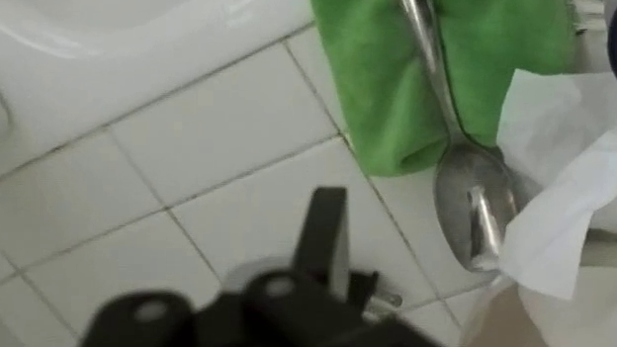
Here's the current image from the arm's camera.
<question>Range to the spot at pixel 458,279? Tell me briefly.</question>
<answer>Maybe 38.8 cm.</answer>
<question>Which one is farther, camera-wise: the spot at pixel 610,162 or the spot at pixel 2,106? Tell me briefly.</question>
<answer>I think the spot at pixel 2,106.</answer>
<question>distance from camera to the spot at pixel 442,257? Tell me briefly.</question>
<answer>I'd estimate 38.3 cm.</answer>
